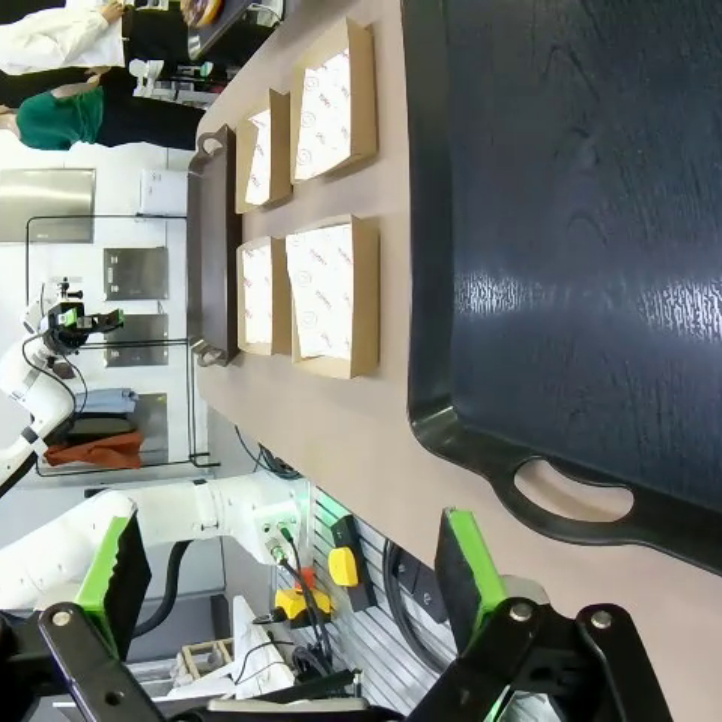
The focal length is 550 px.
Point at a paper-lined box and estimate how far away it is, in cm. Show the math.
Location: (262, 259)
Endpoints: (263, 239), (265, 354)
Apparent size = sqrt((265 - 263)^2 + (354 - 239)^2) = 115 px
True size ≈ 14.2 cm
Distance from the camera = focal length * true size / apparent size = 550 * 14.2 / 115 = 67.9 cm
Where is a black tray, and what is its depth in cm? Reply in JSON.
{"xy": [585, 312], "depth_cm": 26.3}
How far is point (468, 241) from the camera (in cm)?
34.8
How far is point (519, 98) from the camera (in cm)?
28.6
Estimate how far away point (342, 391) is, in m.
0.54
